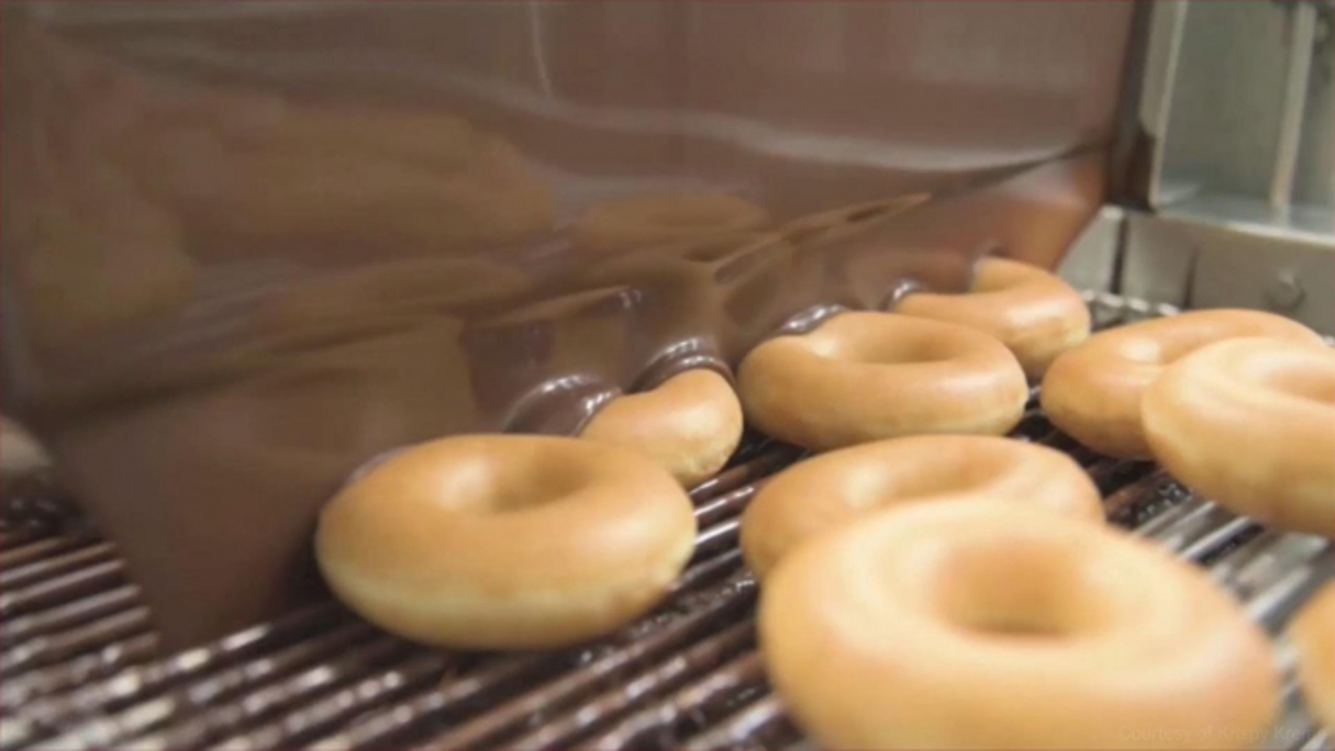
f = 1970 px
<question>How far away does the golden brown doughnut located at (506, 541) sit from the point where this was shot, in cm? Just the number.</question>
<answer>46</answer>
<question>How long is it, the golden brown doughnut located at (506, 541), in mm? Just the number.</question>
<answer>89</answer>
